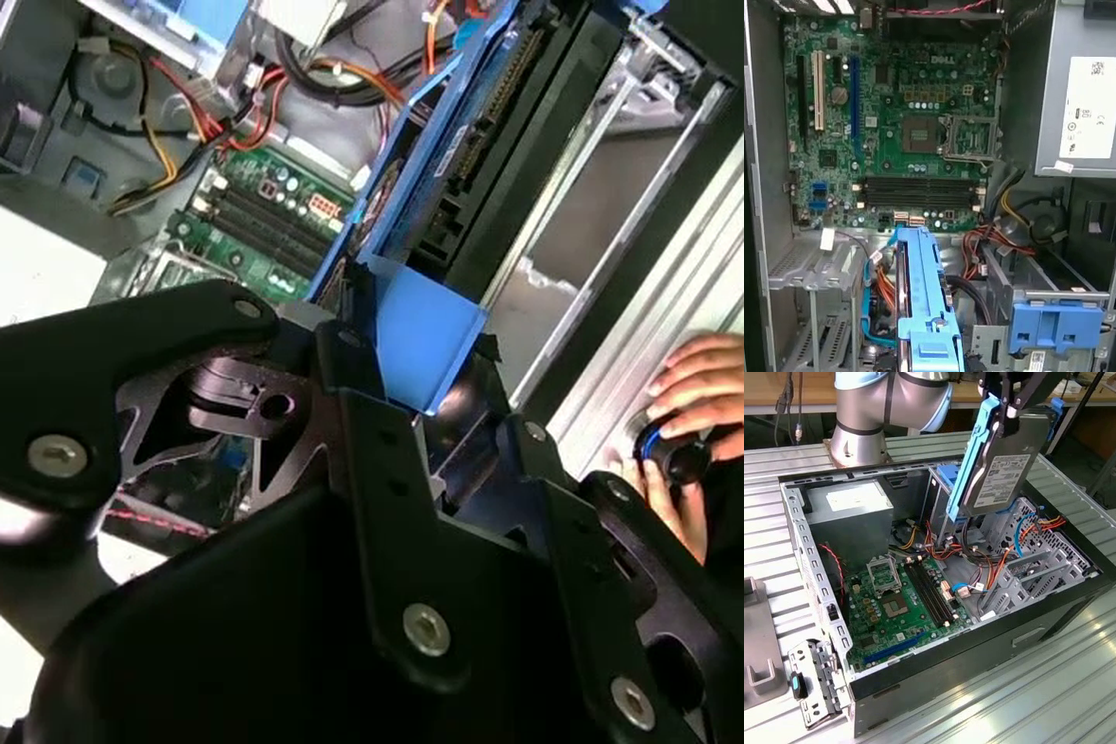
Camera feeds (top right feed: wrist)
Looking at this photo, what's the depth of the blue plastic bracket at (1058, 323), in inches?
13.4 inches
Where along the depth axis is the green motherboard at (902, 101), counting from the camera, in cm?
43.7 centimetres
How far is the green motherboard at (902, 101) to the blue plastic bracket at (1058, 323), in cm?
29.1 centimetres
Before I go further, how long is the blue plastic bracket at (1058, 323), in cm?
8.4 centimetres
